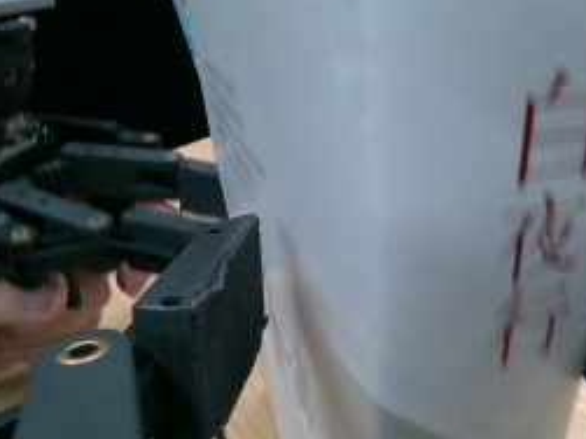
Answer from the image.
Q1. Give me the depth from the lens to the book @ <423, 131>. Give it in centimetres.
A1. approx. 5.4 centimeters

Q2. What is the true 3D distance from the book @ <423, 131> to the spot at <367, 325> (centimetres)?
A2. approx. 3.0 centimeters

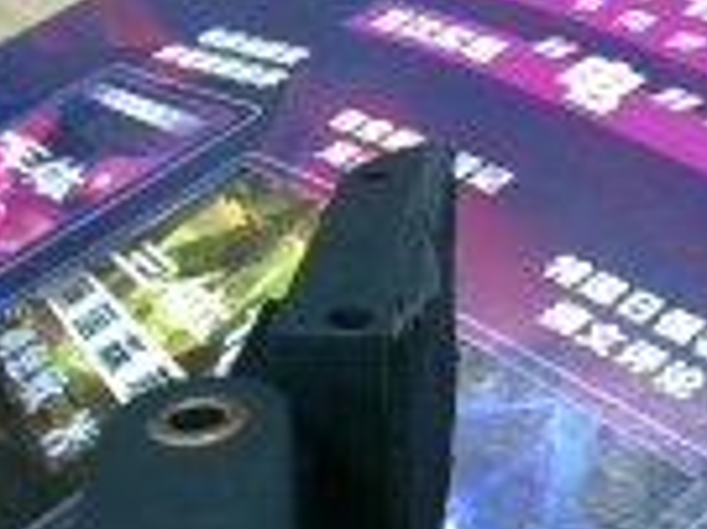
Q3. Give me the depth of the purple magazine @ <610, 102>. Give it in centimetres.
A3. approx. 16.4 centimeters

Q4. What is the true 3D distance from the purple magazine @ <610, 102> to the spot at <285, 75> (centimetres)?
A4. approx. 5.4 centimeters

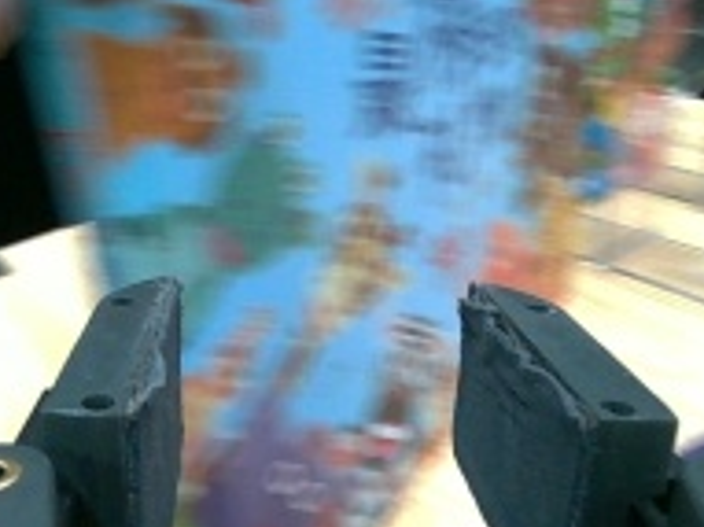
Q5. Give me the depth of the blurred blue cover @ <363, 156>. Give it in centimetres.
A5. approx. 20.8 centimeters

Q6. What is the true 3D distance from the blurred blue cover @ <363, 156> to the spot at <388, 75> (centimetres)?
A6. approx. 2.2 centimeters

